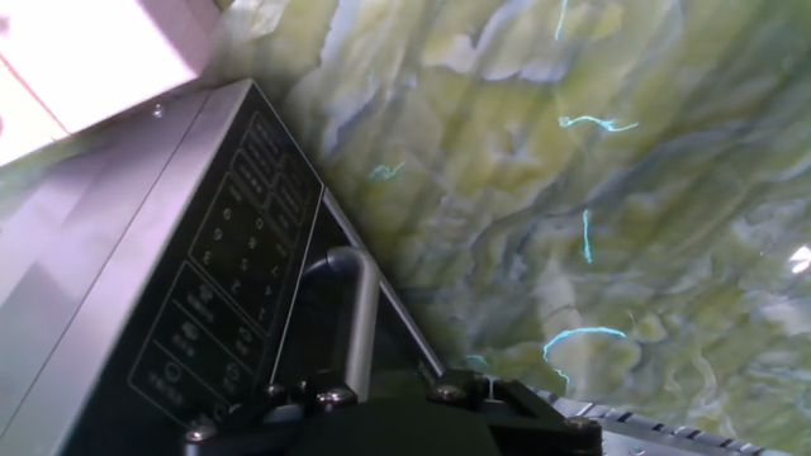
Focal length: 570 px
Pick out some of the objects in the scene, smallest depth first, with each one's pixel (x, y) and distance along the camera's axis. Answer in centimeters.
1. silver microwave oven: [152, 283], 19.8 cm
2. white box: [85, 62], 24.7 cm

